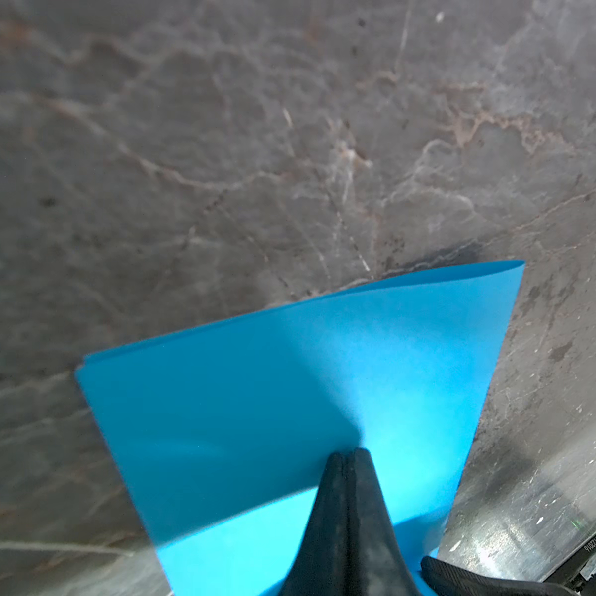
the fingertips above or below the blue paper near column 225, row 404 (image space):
below
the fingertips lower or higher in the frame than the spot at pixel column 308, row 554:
higher
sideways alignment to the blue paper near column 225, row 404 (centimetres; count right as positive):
-2.4
